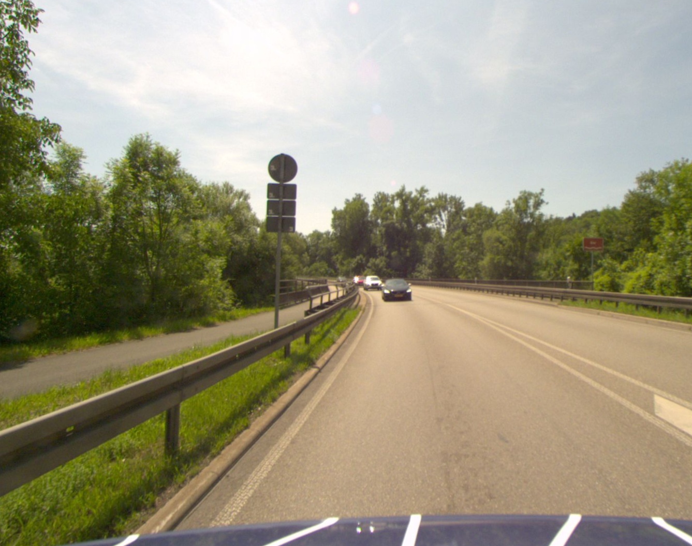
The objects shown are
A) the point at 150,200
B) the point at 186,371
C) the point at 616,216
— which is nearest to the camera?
the point at 186,371

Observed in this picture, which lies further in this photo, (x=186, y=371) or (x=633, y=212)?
(x=633, y=212)

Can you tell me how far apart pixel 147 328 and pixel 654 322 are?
48.8ft

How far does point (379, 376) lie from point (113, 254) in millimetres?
9016

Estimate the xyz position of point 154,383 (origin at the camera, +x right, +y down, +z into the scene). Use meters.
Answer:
(-2.73, 1.65, 7.46)

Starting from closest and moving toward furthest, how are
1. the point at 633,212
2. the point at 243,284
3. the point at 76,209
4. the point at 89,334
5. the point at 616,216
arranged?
the point at 76,209 → the point at 89,334 → the point at 633,212 → the point at 616,216 → the point at 243,284

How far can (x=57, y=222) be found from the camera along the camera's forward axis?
37.1 ft

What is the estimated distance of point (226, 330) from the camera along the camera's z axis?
14168 millimetres

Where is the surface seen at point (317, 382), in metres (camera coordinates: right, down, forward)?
(-0.39, 1.78, 7.73)

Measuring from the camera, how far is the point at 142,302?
48.9 feet

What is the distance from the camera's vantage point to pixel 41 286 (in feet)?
40.9

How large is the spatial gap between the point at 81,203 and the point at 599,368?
11.6 m

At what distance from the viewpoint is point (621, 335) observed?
11.0 meters

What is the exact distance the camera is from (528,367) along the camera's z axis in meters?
8.08

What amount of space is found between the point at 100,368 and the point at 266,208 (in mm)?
4164

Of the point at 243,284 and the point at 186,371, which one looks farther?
the point at 243,284

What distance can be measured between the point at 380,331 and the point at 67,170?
9.27m

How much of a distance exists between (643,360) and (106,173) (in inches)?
601

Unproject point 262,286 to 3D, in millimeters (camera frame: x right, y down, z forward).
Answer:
(-8246, 1428, 51425)

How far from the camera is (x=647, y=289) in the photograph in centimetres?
1835

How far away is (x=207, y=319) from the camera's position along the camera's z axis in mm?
17789

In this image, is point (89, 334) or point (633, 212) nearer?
point (89, 334)

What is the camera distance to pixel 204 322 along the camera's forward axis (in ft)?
50.2
